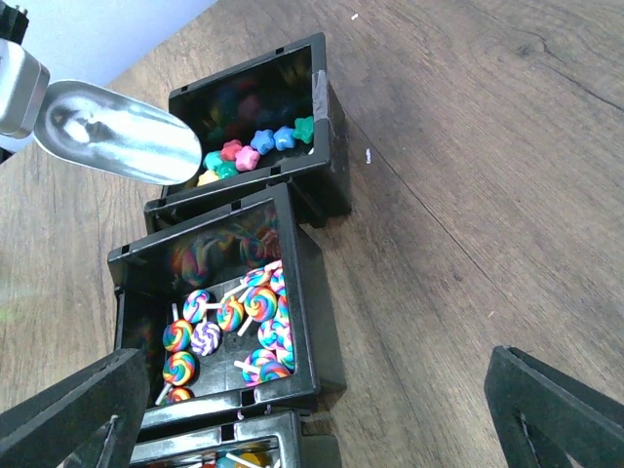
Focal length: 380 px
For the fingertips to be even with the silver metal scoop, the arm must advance 21.5 cm.
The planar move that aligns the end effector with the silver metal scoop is 16.6 cm left and 2.4 cm up.
